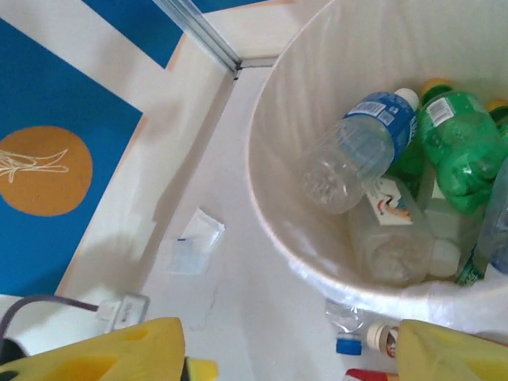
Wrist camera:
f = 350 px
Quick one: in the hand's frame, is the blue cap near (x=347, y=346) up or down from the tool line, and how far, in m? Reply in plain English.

For the arm to point straight at the blue cap near (x=347, y=346), its up/down shift in the gripper frame is 0.279 m down.

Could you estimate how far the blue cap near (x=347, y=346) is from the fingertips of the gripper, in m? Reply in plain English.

Measured at the fingertips, my distance to the blue cap near (x=347, y=346) is 0.381 m.

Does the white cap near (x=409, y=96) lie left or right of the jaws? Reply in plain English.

For alignment with the white cap near (x=409, y=96), the direction of travel is right.

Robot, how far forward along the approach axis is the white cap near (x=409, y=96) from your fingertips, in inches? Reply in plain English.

Ignoring sideways offset, the white cap near (x=409, y=96) is ahead of the fingertips along the gripper's pointing direction by 11.5 in.

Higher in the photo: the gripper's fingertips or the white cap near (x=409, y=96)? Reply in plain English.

The white cap near (x=409, y=96) is higher in the photo.

